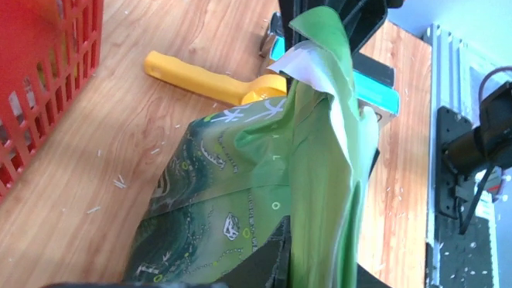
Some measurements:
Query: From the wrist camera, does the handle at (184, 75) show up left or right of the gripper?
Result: left
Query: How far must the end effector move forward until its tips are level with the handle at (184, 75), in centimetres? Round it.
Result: 24
